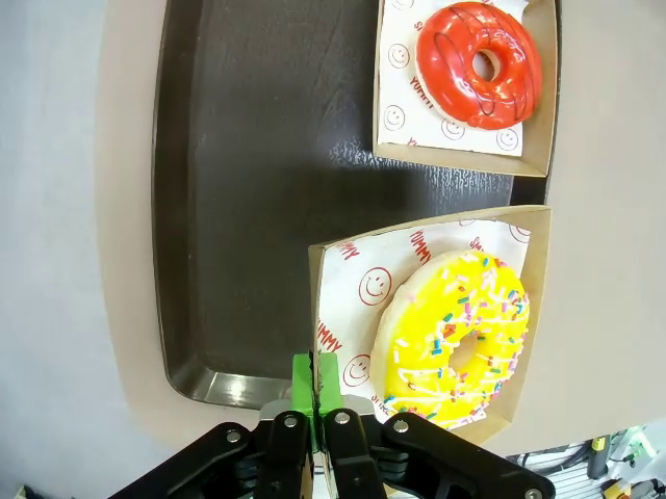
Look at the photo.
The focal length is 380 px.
### hey which is further back, pixel (x=301, y=410) or pixel (x=232, y=225)
Pixel (x=232, y=225), by depth.

### is the camera less than 15 cm away from pixel (x=108, y=431)
no

### What's the camera depth reading for pixel (x=429, y=168) (centimeters)? A rough figure will do.
Estimated at 27 cm.

### From this vantage point, how far off is pixel (x=270, y=148) (centimeters)? A rough figure will do.
Its depth is about 27 cm.

### between pixel (x=298, y=55) and pixel (x=413, y=355) which is further from camera
Pixel (x=298, y=55) is the more distant one.

### how far pixel (x=270, y=148) from pixel (x=413, y=355)
Measure in centimeters. A rough figure will do.
It comes to 18 cm.

